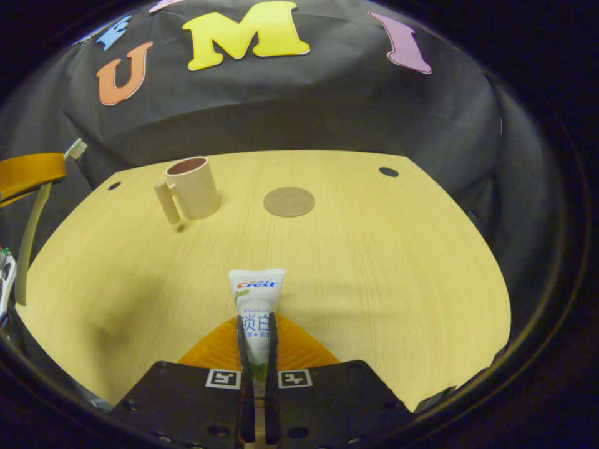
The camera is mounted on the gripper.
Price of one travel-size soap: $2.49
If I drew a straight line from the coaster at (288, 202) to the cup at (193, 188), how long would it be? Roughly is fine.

They're about 17 cm apart.

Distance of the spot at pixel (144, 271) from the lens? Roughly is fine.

It's 22 cm away.

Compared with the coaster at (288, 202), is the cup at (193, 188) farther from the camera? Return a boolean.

False

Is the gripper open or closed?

Closed on a tube

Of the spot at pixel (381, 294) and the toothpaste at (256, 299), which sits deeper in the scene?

The farther one is the spot at pixel (381, 294).

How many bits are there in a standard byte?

Eight

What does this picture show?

A gripper holds a tube of Crest toothpaste over a light wooden table with a mug and a round disc on it, in front of a black cloth with colorful letters.

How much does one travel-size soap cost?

$2.49

